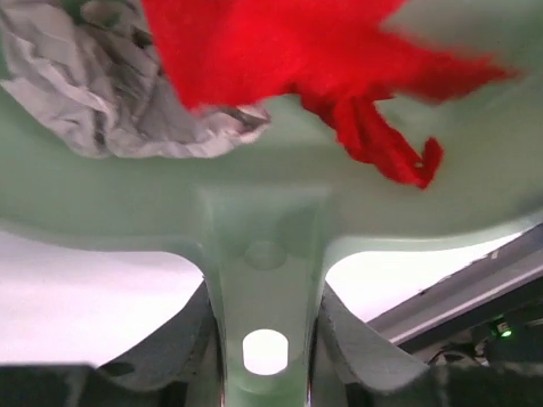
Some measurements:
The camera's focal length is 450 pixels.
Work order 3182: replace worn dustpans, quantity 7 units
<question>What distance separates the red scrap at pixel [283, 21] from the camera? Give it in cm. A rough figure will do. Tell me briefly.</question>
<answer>Somewhere near 8 centimeters.</answer>
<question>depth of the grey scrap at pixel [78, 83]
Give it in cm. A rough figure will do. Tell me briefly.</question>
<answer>About 9 centimeters.</answer>
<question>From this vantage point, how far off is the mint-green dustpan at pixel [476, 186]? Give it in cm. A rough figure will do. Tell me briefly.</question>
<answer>It's 9 centimeters away.</answer>
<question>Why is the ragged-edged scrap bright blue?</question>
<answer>It's red, not blue.</answer>
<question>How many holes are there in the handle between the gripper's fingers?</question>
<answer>Just one.</answer>
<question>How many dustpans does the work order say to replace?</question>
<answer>The work order says to replace 7 units.</answer>
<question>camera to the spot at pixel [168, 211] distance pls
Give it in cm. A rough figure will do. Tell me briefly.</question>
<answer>The depth is 10 centimeters.</answer>
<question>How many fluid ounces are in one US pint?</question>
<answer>There are 16 US fluid ounces in one US pint.</answer>
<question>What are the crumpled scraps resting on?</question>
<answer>They are resting in a pale green dustpan.</answer>
